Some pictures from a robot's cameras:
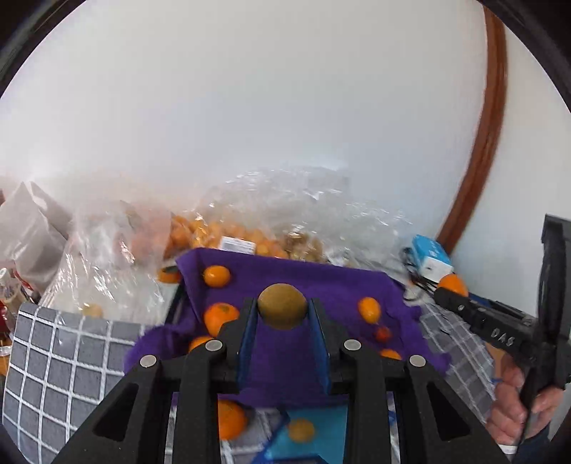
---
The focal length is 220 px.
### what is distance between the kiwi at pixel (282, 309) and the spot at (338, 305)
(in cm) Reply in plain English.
The spot at (338, 305) lies at a distance from the kiwi at pixel (282, 309) of about 23.1 centimetres.

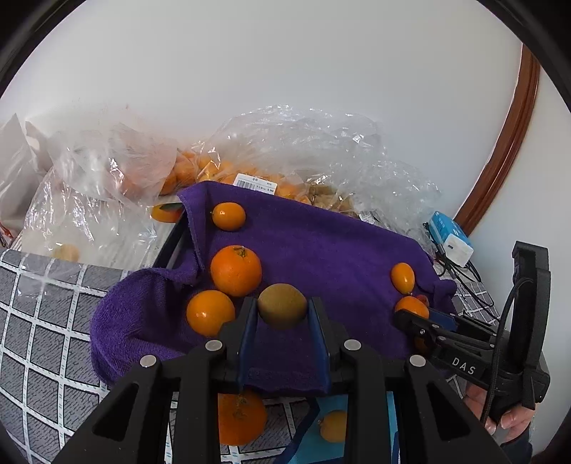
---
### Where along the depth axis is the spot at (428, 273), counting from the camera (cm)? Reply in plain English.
The spot at (428, 273) lies at roughly 26.5 centimetres from the camera.

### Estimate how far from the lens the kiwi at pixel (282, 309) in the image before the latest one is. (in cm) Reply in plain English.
From the look of it, the kiwi at pixel (282, 309) in the image before the latest one is 11.1 centimetres from the camera.

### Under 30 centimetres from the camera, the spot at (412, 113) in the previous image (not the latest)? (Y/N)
N

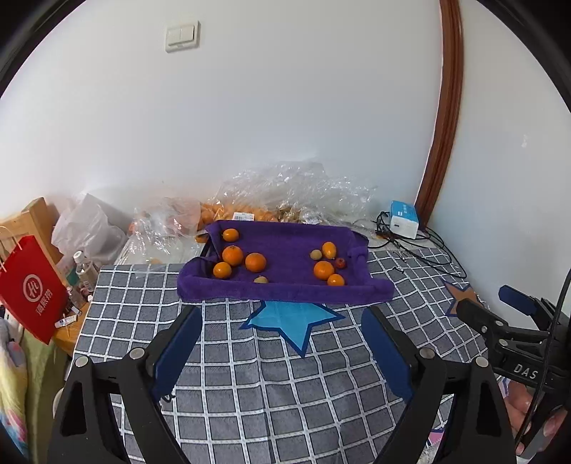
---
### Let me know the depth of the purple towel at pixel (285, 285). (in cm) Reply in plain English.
The camera sees the purple towel at pixel (285, 285) at a depth of 36.3 centimetres.

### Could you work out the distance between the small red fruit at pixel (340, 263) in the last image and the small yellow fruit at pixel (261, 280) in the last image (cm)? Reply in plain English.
Between the small red fruit at pixel (340, 263) in the last image and the small yellow fruit at pixel (261, 280) in the last image, the distance is 16.9 centimetres.

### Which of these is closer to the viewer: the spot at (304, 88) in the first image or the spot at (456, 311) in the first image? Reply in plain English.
The spot at (304, 88) in the first image and the spot at (456, 311) in the first image differ in depth, and the closer of them is the spot at (456, 311) in the first image.

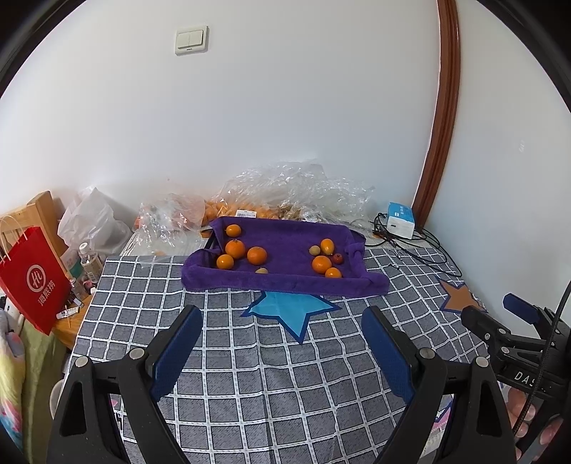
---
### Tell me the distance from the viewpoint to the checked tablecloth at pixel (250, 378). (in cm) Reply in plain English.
The distance between the lens and the checked tablecloth at pixel (250, 378) is 25.7 centimetres.

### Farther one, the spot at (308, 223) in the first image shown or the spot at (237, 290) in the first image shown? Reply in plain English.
Looking at the spot at (308, 223) in the first image shown and the spot at (237, 290) in the first image shown, the one further back is the spot at (308, 223) in the first image shown.

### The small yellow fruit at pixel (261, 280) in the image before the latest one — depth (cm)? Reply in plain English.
Measured from the camera, the small yellow fruit at pixel (261, 280) in the image before the latest one is 38.1 centimetres away.

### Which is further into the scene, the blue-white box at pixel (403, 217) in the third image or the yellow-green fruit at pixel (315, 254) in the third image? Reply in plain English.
Ranking the blue-white box at pixel (403, 217) in the third image and the yellow-green fruit at pixel (315, 254) in the third image by depth, the farther comes out as the blue-white box.

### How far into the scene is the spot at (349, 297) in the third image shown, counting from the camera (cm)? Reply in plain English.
The photo places the spot at (349, 297) in the third image shown at a depth of 37.4 centimetres.

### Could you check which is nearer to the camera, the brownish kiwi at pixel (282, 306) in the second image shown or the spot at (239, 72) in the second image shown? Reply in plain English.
Of the brownish kiwi at pixel (282, 306) in the second image shown and the spot at (239, 72) in the second image shown, nearest the camera position is the brownish kiwi at pixel (282, 306) in the second image shown.

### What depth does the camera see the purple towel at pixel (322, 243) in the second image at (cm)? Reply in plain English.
The estimated depth of the purple towel at pixel (322, 243) in the second image from the camera is 27.3 centimetres.

